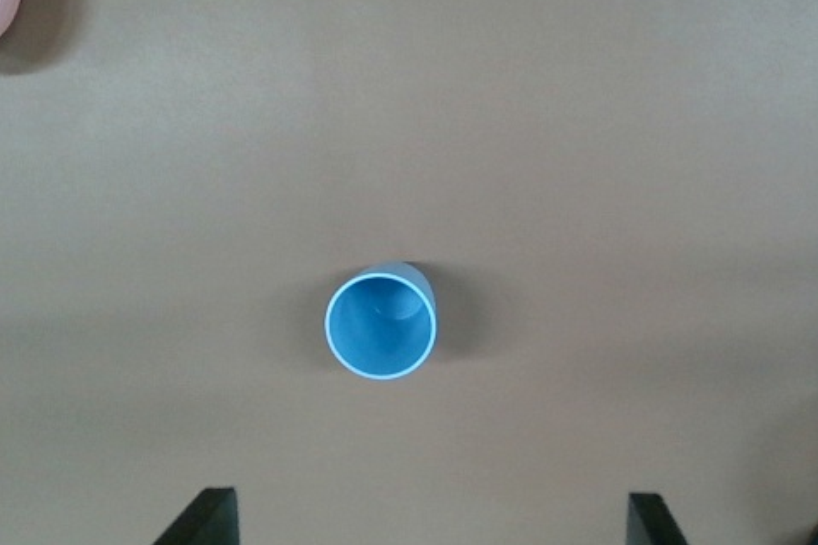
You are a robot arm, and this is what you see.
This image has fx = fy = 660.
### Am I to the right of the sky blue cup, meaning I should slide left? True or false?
true

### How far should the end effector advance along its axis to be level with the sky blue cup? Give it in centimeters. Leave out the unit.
39.8

